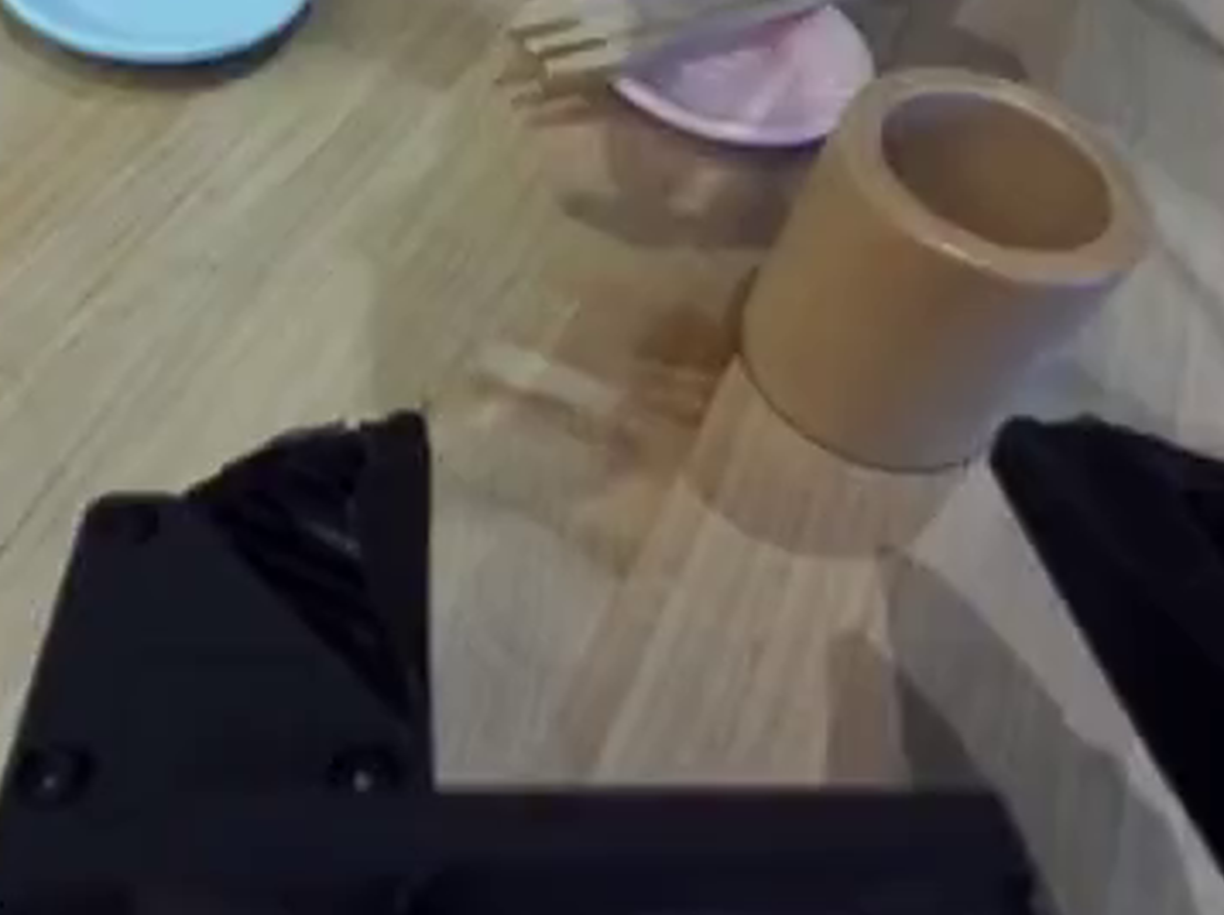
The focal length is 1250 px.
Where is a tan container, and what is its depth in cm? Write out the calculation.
Pixel: (872, 375)
Edges: (793, 424), (1058, 105)
Apparent size = sqrt((1058 - 793)^2 + (424 - 105)^2) = 415 px
Real size ≈ 8.0 cm
Distance = focal length * real size / apparent size = 1250 * 8.0 / 415 = 24.1 cm
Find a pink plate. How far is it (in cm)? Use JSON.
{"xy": [759, 94], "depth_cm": 32.1}
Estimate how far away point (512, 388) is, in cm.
25.3
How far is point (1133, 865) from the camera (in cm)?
20.8
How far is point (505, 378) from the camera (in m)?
0.26
